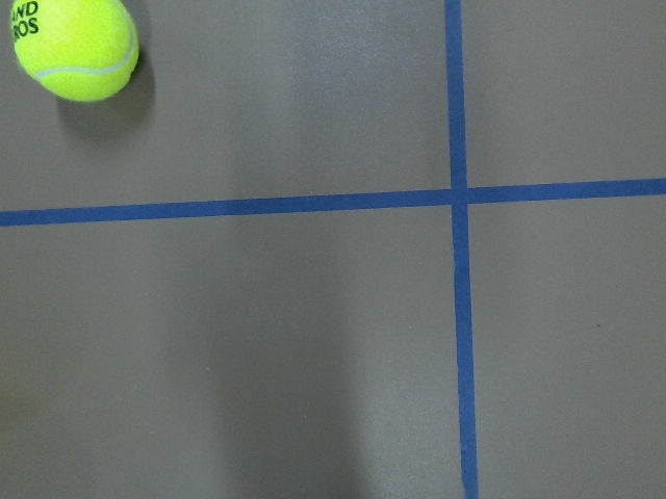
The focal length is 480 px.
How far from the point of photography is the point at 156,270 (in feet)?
1.048

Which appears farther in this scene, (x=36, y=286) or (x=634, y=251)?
(x=36, y=286)

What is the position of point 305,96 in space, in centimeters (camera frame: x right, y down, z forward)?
(-1.8, -9.8, 31.0)

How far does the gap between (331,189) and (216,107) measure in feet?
0.304

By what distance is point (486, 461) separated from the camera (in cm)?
30.6

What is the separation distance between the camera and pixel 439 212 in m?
0.305

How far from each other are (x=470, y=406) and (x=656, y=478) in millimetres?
123

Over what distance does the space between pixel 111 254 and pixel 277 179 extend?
122 millimetres

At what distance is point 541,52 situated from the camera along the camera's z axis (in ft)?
0.980

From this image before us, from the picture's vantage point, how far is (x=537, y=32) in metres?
0.299

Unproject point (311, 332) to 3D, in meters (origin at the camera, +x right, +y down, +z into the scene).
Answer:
(-0.014, 0.055, 0.313)

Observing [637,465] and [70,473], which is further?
[70,473]

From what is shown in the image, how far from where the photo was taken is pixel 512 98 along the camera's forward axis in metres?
0.301

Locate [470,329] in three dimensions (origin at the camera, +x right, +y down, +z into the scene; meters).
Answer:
(0.087, 0.052, 0.305)

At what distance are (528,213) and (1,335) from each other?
36.0 cm

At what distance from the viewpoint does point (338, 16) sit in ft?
1.010

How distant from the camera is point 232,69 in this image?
0.313m

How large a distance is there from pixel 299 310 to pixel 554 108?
0.205m

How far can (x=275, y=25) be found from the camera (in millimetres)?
311

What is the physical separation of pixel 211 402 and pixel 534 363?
0.210 m
